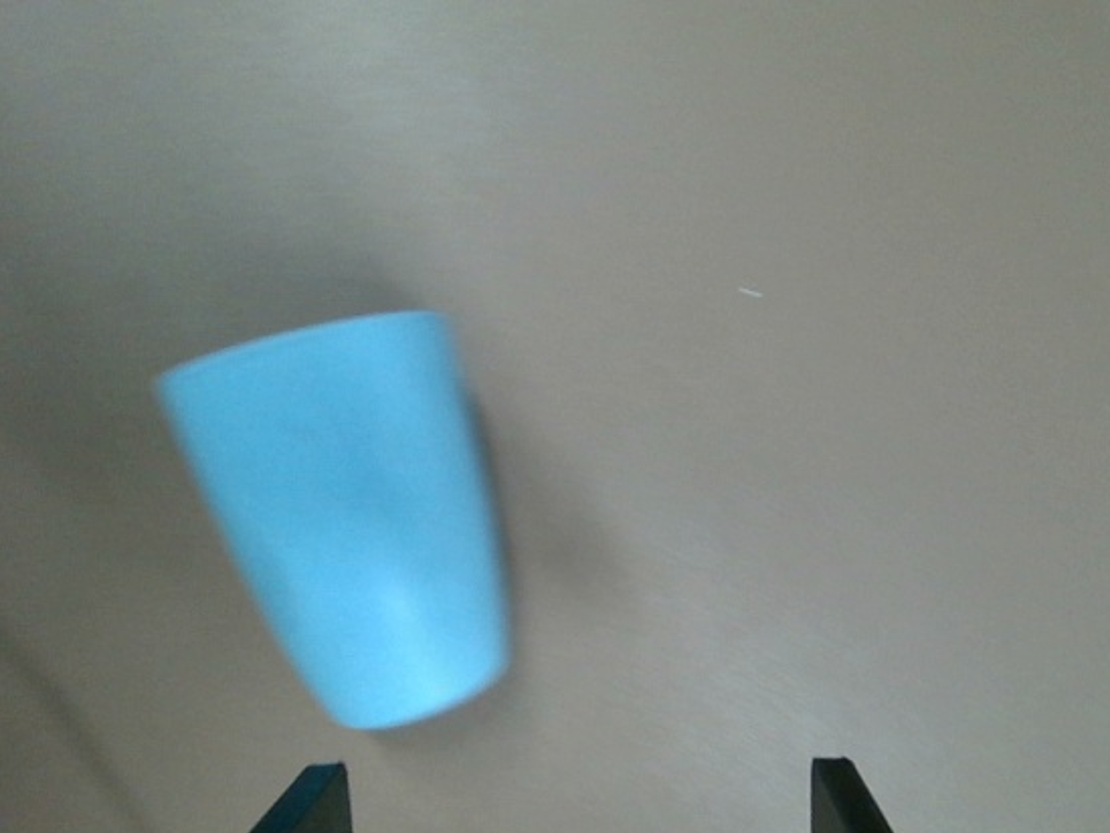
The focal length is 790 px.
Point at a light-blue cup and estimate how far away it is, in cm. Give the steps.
Position in the image: (326, 435)
Edge pixels: (296, 331), (399, 722)
Span in the image = sqrt((399 - 296)**2 + (722 - 331)**2) = 404 px
True span ~ 10.8 cm
Depth = focal length * true span / span in the image = 790 * 10.8 / 404 = 21.1 cm
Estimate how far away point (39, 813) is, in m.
0.244
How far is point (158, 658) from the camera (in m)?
0.246
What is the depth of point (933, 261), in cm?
27.7
